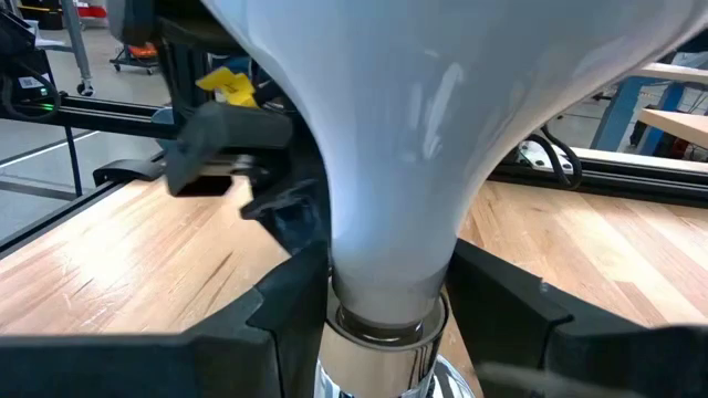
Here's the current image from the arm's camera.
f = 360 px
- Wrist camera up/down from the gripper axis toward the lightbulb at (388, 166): up
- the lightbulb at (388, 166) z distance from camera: 70 millimeters
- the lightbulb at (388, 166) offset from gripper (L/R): left: 4 millimeters
